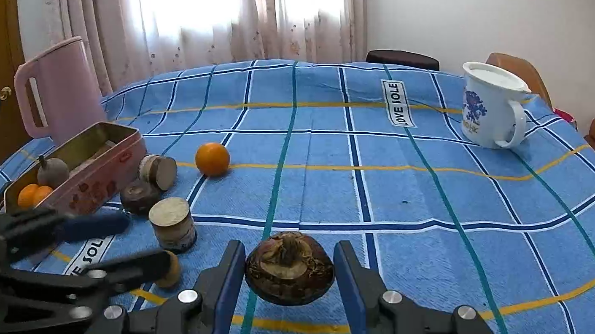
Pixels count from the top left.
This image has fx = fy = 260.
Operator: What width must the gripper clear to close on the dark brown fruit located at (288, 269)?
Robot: 3.8 cm
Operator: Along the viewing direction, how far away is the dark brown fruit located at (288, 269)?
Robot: 11.0 cm
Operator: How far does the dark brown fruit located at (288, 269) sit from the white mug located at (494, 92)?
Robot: 30.7 cm
